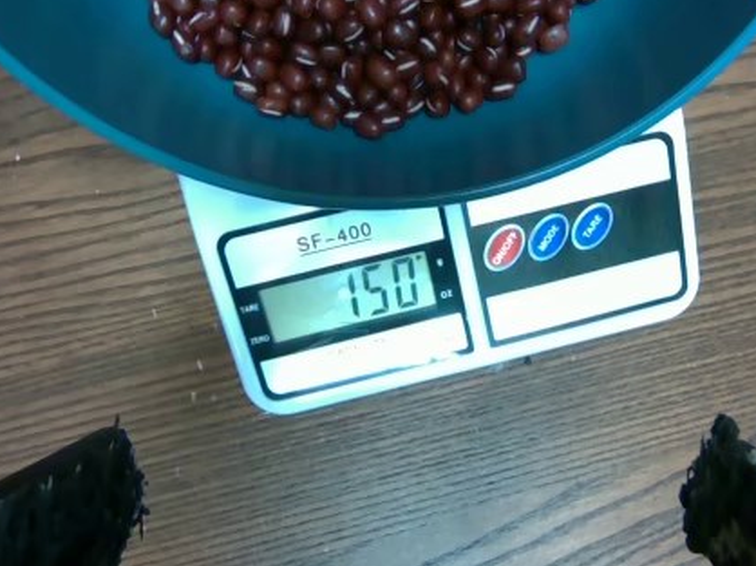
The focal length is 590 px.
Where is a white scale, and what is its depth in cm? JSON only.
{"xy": [378, 301], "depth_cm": 18.4}
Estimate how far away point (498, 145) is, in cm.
12.5
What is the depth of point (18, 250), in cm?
19.0
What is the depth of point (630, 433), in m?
0.214
